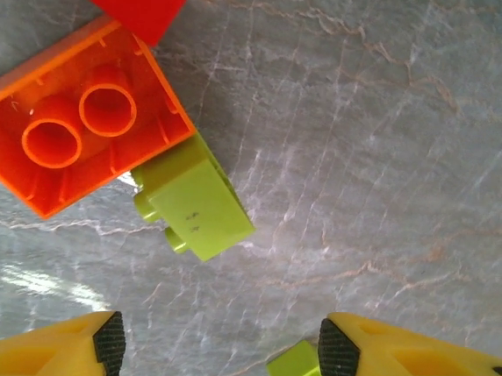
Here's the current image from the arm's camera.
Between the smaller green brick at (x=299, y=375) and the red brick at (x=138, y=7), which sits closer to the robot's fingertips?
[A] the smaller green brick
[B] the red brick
[B]
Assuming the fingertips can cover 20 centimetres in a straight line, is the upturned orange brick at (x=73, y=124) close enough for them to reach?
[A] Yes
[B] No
[A]
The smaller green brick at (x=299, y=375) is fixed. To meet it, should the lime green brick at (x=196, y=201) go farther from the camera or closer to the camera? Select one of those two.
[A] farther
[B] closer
[A]
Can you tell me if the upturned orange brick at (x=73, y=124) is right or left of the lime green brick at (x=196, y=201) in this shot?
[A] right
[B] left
[B]
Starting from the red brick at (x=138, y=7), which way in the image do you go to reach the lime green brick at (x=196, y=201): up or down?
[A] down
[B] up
[A]
